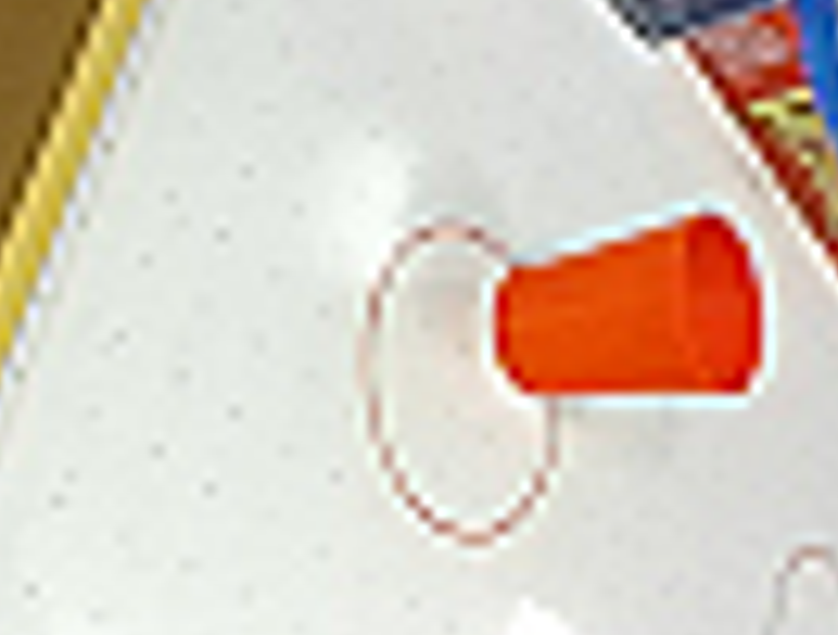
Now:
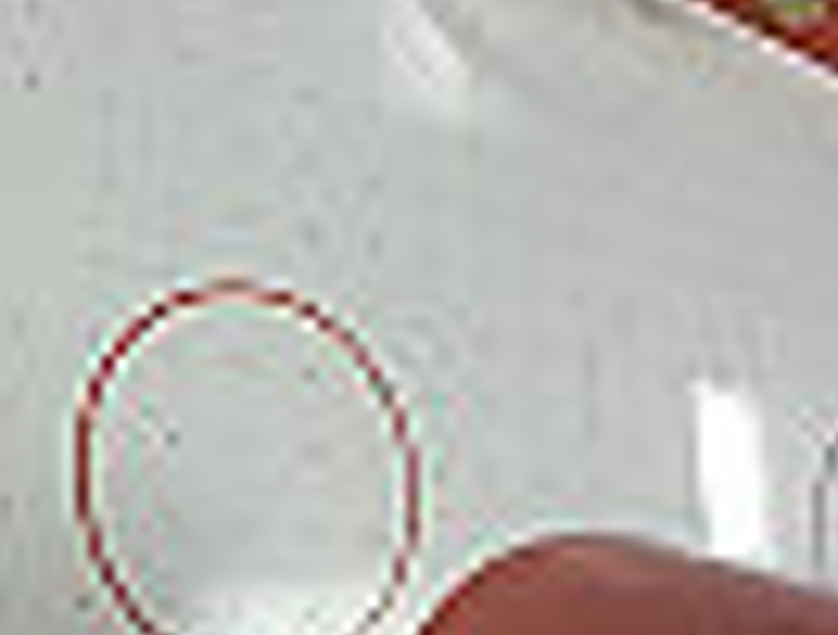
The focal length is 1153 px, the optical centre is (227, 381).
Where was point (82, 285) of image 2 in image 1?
[399, 187]
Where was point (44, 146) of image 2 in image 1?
[400, 77]
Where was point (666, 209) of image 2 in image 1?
hidden
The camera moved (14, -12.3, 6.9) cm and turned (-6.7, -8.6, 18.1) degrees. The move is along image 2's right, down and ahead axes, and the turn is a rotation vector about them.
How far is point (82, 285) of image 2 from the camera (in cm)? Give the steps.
In image 1: (399, 187)
Lens distortion: small
With the camera's turn undone = (399, 187) rotated by (6.7, 8.6, -18.1) degrees = (490, -37)
Shift in x = 490 - 82 = 408 px
Pixels from centre = 490 - 227 = 263 px
Depth = (focal length * move right - pixels from centre * move ahead) / shift = (1153 * 14 - 263 * 6.9) / 408 = (16142 - 1814.7) / 408 = 14327.3 / 408 = 35.1 cm
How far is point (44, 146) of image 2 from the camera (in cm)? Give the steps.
In image 1: (400, 77)
Lens distortion: small
With the camera's turn undone = (400, 77) rotated by (6.7, 8.6, -18.1) degrees = (456, -152)
Shift in x = 456 - 44 = 412 px
Pixels from centre = 456 - 227 = 229 px
Depth = (focal length * move right - pixels from centre * move ahead) / shift = (1153 * 14 - 229 * 6.9) / 412 = (16142 - 1580.1) / 412 = 14561.9 / 412 = 35.3 cm
